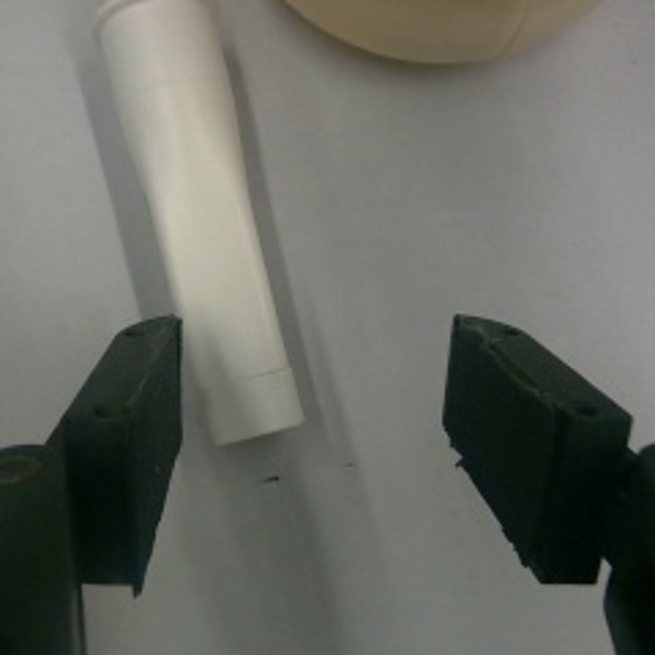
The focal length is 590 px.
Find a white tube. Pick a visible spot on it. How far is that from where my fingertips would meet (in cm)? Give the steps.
Where the fingertips would meet: at (307, 372), depth ≈ 11.2 cm
White tube: at (197, 222), depth ≈ 12.5 cm
Ahead = object depth − fingertip depth = 12.5 − 11.2 = 1.3 cm
Right of the fingertips ≈ -2.2 cm
Down from the fingertips ≈ -3.1 cm
Total distance = √(ahead² + right² + down²) = √(1.3² + (-2.2)² + (-3.1)²) = 4.0 cm
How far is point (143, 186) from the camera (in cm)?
13.0
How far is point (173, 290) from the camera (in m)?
0.13
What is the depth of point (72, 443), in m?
0.07
